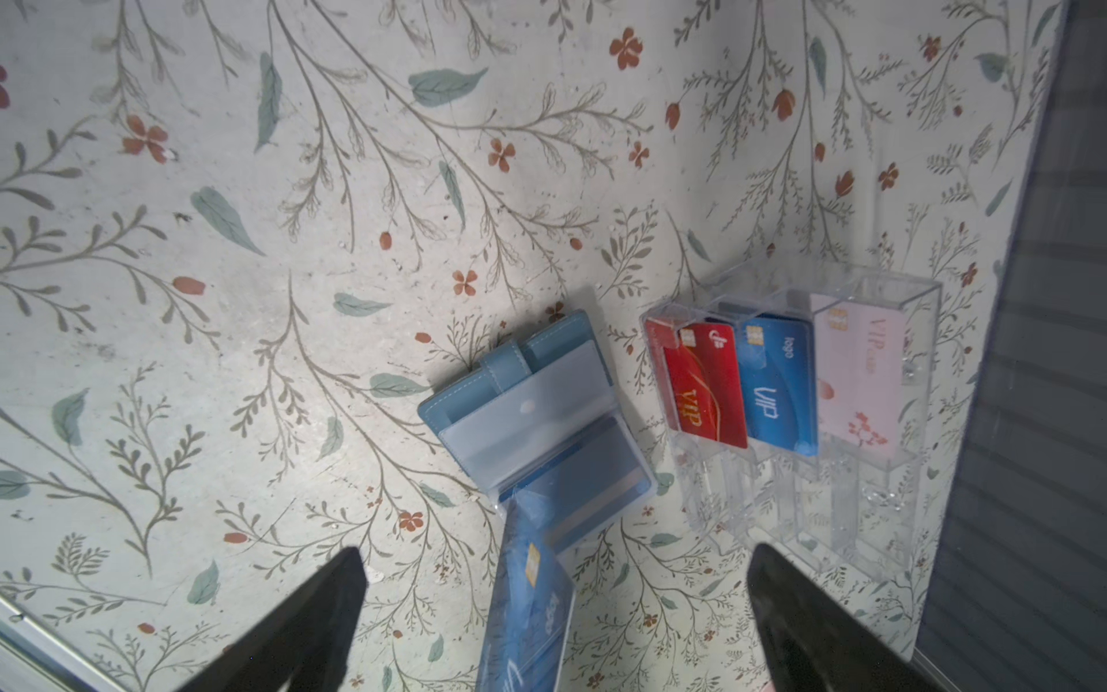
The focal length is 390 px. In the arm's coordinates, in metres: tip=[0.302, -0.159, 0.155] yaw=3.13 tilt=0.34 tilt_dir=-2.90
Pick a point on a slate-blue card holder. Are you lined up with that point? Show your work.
Slate-blue card holder: pixel (473, 401)
Where the gripper would land: (468, 347)
Gap right in the picture ≈ -0.002 m
Gap up in the picture ≈ -0.020 m
Picture right, in the arm's axes = (cos(yaw), sin(yaw)) = (cos(3.13), sin(3.13)) = (-1.000, 0.012)
Picture up, in the arm's axes = (-sin(yaw), cos(yaw)) = (-0.012, -1.000)
Move = gap right * picture right + gap up * picture up = -0.002 * (-1.000, 0.012) + (-0.020) * (-0.012, -1.000) = (0.002, 0.020) m
Goal = tip + move = (0.302, -0.159) + (0.002, 0.020) = (0.304, -0.139) m
Length of the move = sqrt(0.002^2 + 0.020^2) = 0.02010 m
Lined up (within 0.02 m)? 0.02010 >= 0.02, so no
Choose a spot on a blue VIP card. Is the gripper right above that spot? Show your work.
Blue VIP card: pixel (773, 390)
Where the gripper would land: (468, 347)
Gap right in the picture ≈ 0.162 m
Gap up in the picture ≈ -0.022 m
Picture right, in the arm's axes = (cos(yaw), sin(yaw)) = (cos(3.13), sin(3.13)) = (-1.000, 0.012)
Picture up, in the arm's axes = (-sin(yaw), cos(yaw)) = (-0.012, -1.000)
Move = gap right * picture right + gap up * picture up = 0.162 * (-1.000, 0.012) + (-0.022) * (-0.012, -1.000) = (-0.162, 0.024) m
Goal = tip + move = (0.302, -0.159) + (-0.162, 0.024) = (0.140, -0.135) m
Length of the move = sqrt((-0.162)^2 + 0.024^2) = 0.164 m
Lined up (within 0.02 m)? 0.164 >= 0.02, so no
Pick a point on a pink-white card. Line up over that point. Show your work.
Pink-white card: pixel (857, 371)
Where the gripper would land: (468, 347)
Gap right in the picture ≈ 0.187 m
Gap up in the picture ≈ -0.003 m
Picture right, in the arm's axes = (cos(yaw), sin(yaw)) = (cos(3.13), sin(3.13)) = (-1.000, 0.012)
Picture up, in the arm's axes = (-sin(yaw), cos(yaw)) = (-0.012, -1.000)
Move = gap right * picture right + gap up * picture up = 0.187 * (-1.000, 0.012) + (-0.003) * (-0.012, -1.000) = (-0.187, 0.005) m
Goal = tip + move = (0.302, -0.159) + (-0.187, 0.005) = (0.115, -0.154) m
Length of the move = sqrt((-0.187)^2 + 0.005^2) = 0.187 m
Lined up before moving (within 0.02 m)? 0.187 >= 0.02, so no
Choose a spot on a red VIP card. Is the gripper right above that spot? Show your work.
Red VIP card: pixel (701, 384)
Where the gripper would land: (468, 347)
Gap right in the picture ≈ 0.137 m
Gap up in the picture ≈ -0.028 m
Picture right, in the arm's axes = (cos(yaw), sin(yaw)) = (cos(3.13), sin(3.13)) = (-1.000, 0.012)
Picture up, in the arm's axes = (-sin(yaw), cos(yaw)) = (-0.012, -1.000)
Move = gap right * picture right + gap up * picture up = 0.137 * (-1.000, 0.012) + (-0.028) * (-0.012, -1.000) = (-0.137, 0.030) m
Goal = tip + move = (0.302, -0.159) + (-0.137, 0.030) = (0.165, -0.129) m
Length of the move = sqrt((-0.137)^2 + 0.030^2) = 0.140 m
Lined up (within 0.02 m)? 0.140 >= 0.02, so no
